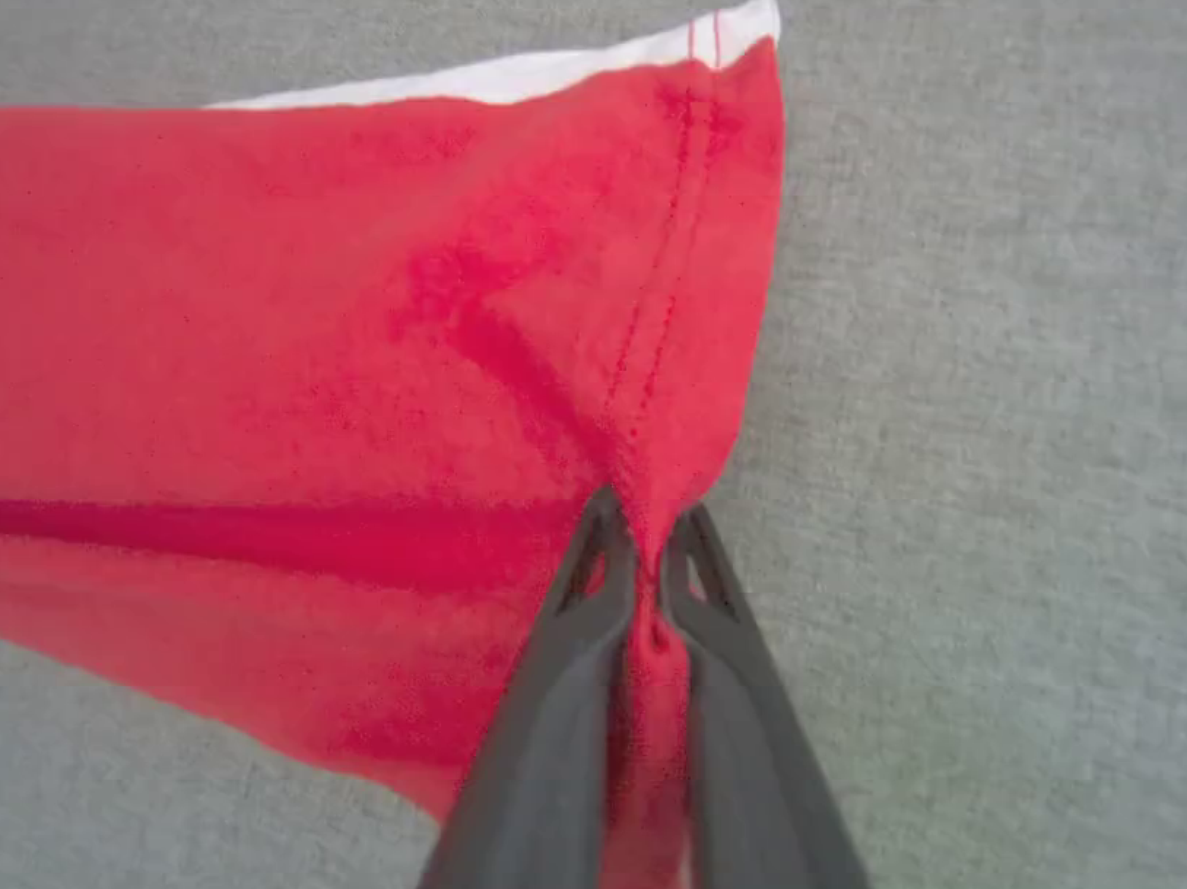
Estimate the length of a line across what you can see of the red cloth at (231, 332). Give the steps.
Actual size ≈ 13.7 cm
Edge pixels: (217, 111), (258, 737)
Size in pixels = √((258 - 217)² + (737 - 111)²) = 627 px
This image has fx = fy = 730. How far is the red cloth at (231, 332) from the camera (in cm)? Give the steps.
Depth = focal length · actual size / size in pixels = 730 · 13.7 / 627 = 16.0 cm
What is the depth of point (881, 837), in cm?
12.0
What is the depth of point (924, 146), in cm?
13.6
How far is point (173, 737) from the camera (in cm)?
15.0
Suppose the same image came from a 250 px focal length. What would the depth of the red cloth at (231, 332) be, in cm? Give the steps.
Depth = focal length · actual size / size in pixels = 250 · 13.7 / 627 = 5.5 cm
